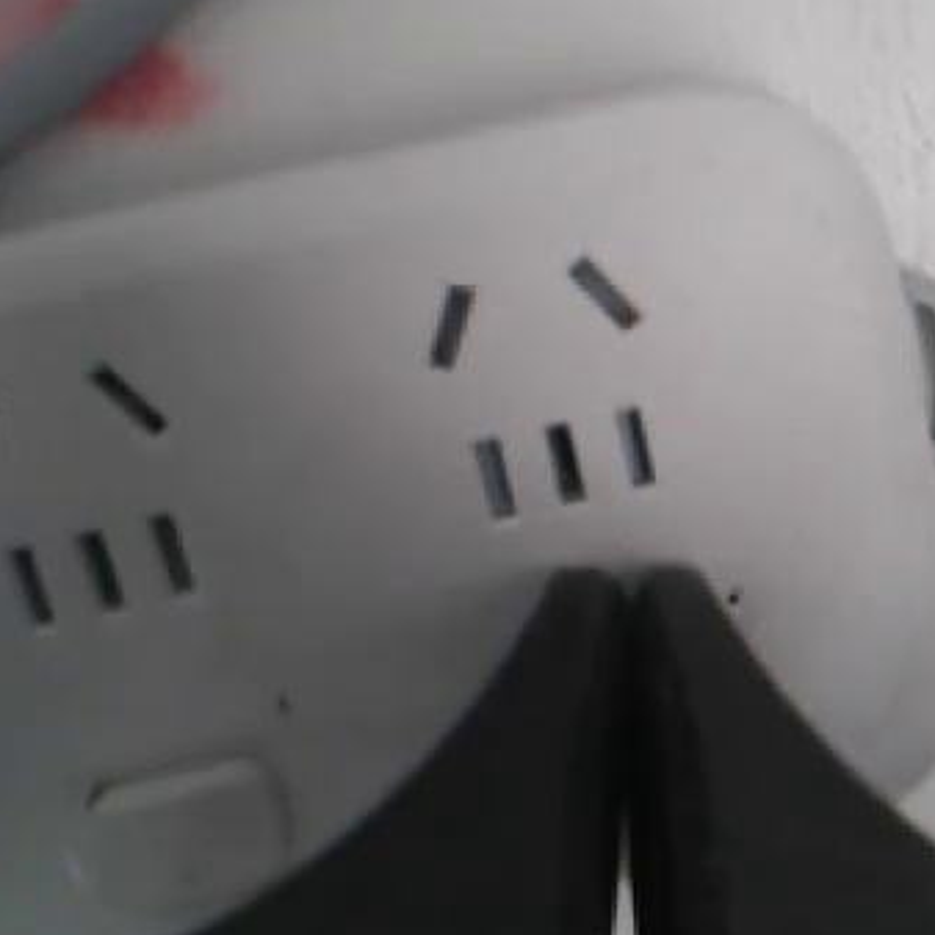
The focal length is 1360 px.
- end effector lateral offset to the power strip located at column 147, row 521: left by 3.8 cm
